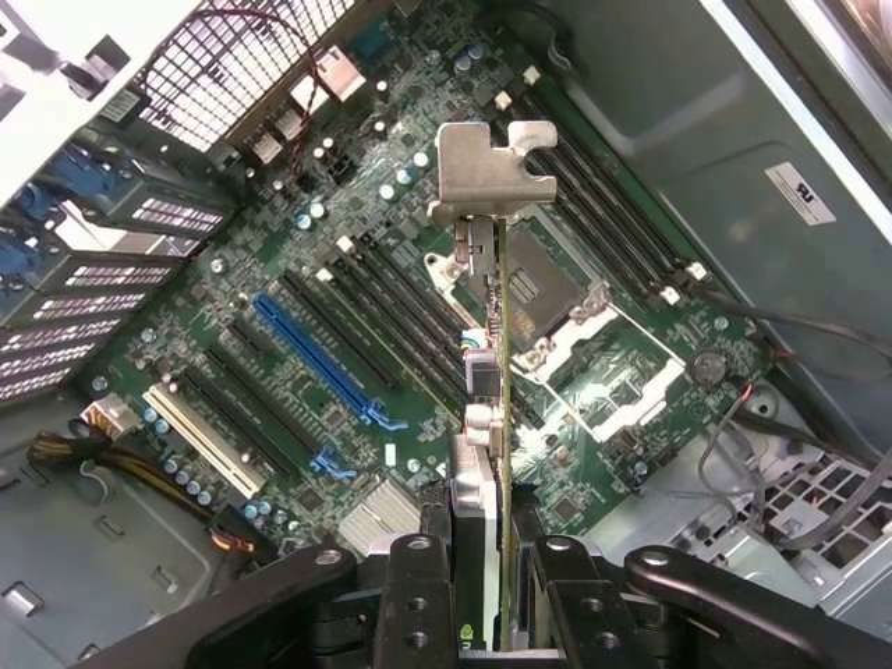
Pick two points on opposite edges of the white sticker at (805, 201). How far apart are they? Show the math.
Physical size: about 3.1 cm
Endpoints: (775, 164), (824, 223)
Apparent size = sqrt((824 - 775)^2 + (223 - 164)^2) = 77 px
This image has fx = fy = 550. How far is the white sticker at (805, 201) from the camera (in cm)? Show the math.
Distance from the camera = focal length * physical size / apparent size = 550 * 3.1 / 77 = 22.1 cm
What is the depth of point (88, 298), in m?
0.253
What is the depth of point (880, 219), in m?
0.177
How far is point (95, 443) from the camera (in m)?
0.273
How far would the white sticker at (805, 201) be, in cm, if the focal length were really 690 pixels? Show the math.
Distance from the camera = focal length * physical size / apparent size = 690 * 3.1 / 77 = 27.8 cm
